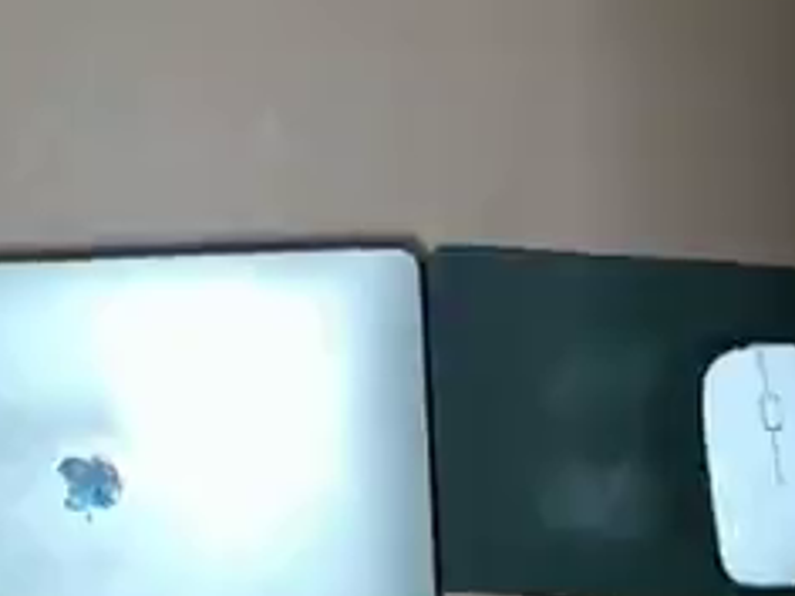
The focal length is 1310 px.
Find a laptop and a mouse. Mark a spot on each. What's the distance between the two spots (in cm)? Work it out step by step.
Laptop: at (156, 462), depth ≈ 59.1 cm
Mouse: at (776, 466), depth ≈ 56.4 cm
Offset across the image ≈ 27.3 cm
Depth offset = 59.1 − 56.4 = 2.7 cm
Total distance = √(offset across the image² + depth offset²) = √(27.3² + 2.7²) = 27.4 cm
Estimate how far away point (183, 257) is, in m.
0.578
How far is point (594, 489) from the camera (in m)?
0.595
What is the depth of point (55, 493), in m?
0.595
